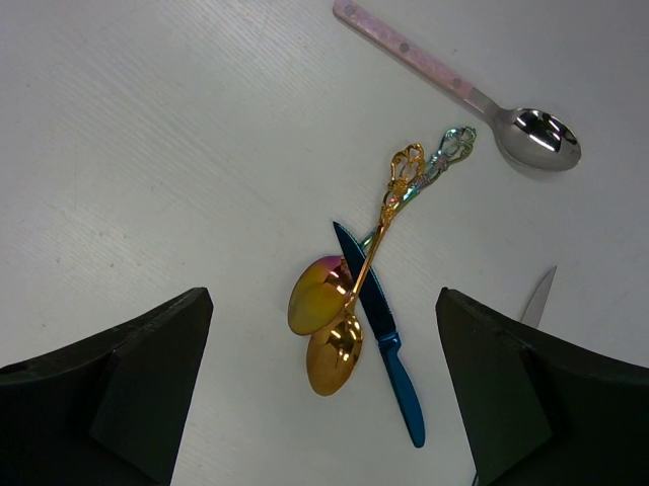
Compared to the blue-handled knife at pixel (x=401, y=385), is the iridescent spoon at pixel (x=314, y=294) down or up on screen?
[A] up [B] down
[A]
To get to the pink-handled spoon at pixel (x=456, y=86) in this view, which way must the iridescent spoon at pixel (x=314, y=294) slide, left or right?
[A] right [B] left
[A]
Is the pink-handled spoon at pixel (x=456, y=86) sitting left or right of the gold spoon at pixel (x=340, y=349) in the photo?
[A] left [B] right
[B]
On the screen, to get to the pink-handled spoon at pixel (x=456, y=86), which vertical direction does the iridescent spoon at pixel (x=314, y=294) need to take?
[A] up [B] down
[A]
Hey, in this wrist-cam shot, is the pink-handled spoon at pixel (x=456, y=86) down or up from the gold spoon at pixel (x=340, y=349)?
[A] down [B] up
[B]
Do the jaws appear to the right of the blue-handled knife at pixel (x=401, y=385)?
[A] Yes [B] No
[B]
